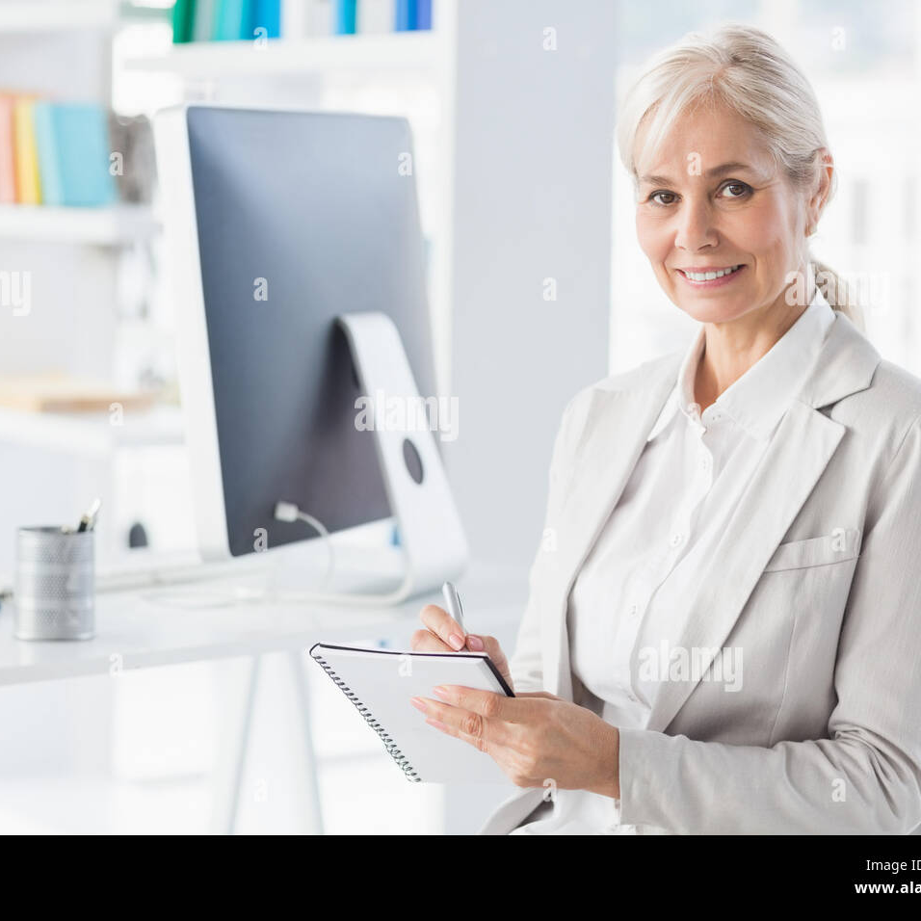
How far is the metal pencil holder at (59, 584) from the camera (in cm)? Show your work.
Endpoints: (52, 526), (52, 642)
Physical size: about 13.4 cm
Apparent size = 642 - 526 = 116 px
Focal length: about 1520 px
Depth = focal length * physical size / apparent size = 1520 * 13.4 / 116 = 175.6 cm
